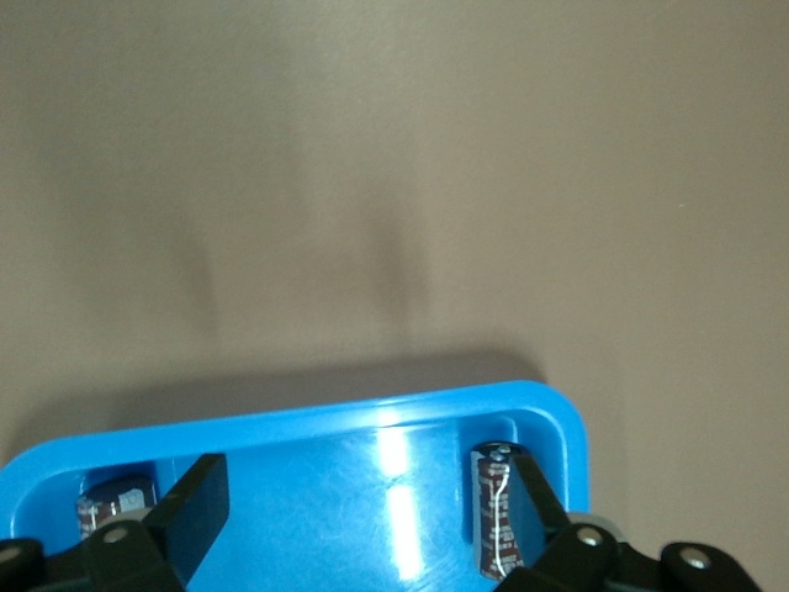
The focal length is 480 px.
### which way in the cam pic up or down so the jaws face the dark electrolytic capacitor at pixel <497, 555>
down

### For the next grasp on the dark electrolytic capacitor at pixel <497, 555>, shift left or shift right?
right

